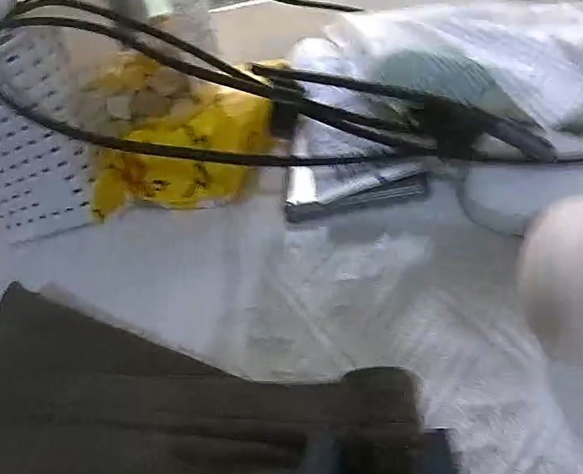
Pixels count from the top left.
what's the real distance the spot at pixel [327, 53] to the spot at pixel [441, 451]

About 19.4 centimetres

Let me know the depth of the spot at pixel [326, 88].

About 18.0 centimetres

need distance the spot at pixel [319, 123] to the spot at pixel [565, 337]

About 13.0 centimetres

Given the spot at pixel [441, 451] and the spot at pixel [565, 337], return the one farther from the camera.

The spot at pixel [565, 337]

Which is further into the scene, the spot at pixel [443, 156] or the spot at pixel [196, 101]?

The spot at pixel [196, 101]

